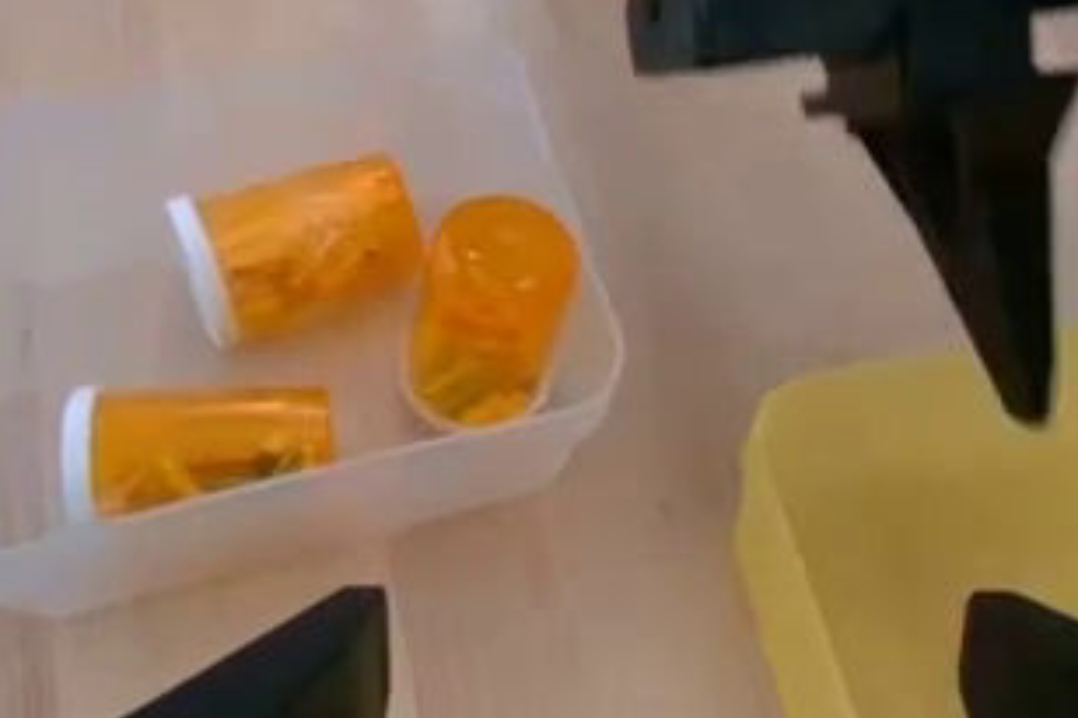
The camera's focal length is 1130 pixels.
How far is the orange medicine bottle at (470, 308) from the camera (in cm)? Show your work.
True span ≈ 3.8 cm
Opposite edges: (421, 298), (558, 328)
Apparent span = √((558 − 421)² + (328 − 298)²) = 140 px
Depth = focal length × true span / apparent span = 1130 × 3.8 / 140 = 30.7 cm
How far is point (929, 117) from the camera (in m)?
0.201
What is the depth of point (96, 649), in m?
0.316
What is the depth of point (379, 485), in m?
0.293
